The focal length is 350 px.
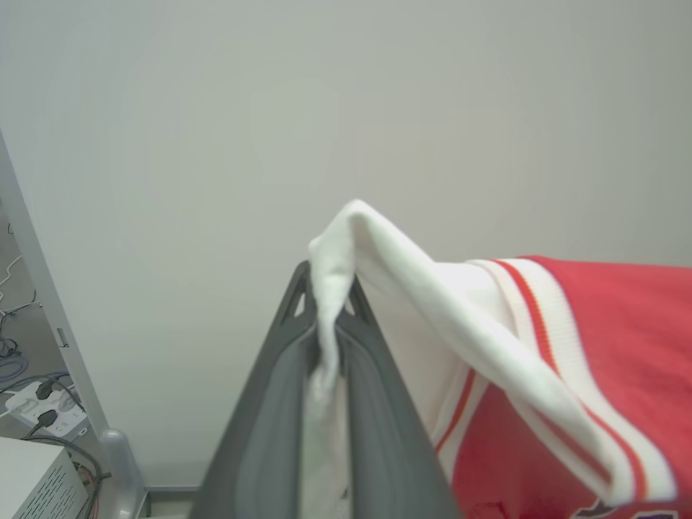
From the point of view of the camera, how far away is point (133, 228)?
1.253 feet

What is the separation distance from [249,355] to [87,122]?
34.2 centimetres

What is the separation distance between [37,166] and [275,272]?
0.29m

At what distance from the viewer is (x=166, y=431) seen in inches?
21.11

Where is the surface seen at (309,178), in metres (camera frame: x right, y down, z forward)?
(-0.040, -0.089, 0.382)

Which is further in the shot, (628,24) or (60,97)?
(628,24)

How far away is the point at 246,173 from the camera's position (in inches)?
14.55

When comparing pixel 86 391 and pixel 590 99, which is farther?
pixel 86 391

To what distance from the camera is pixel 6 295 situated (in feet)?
4.02

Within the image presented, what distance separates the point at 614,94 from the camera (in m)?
0.38

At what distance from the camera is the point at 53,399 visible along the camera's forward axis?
81.9cm

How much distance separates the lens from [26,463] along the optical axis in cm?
54.6

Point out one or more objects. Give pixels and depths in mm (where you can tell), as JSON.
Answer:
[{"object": "plain grey wall", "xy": [355, 107], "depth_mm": 357}, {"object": "garment", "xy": [627, 360]}, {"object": "power strip", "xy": [38, 407], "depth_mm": 794}]

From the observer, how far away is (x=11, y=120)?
12.60 inches

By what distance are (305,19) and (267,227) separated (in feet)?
0.69

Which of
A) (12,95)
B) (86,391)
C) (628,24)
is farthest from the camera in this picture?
(86,391)

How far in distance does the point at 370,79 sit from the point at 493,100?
5.09 inches

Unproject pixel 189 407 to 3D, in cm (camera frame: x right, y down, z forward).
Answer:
(-23.8, 22.6, 51.8)
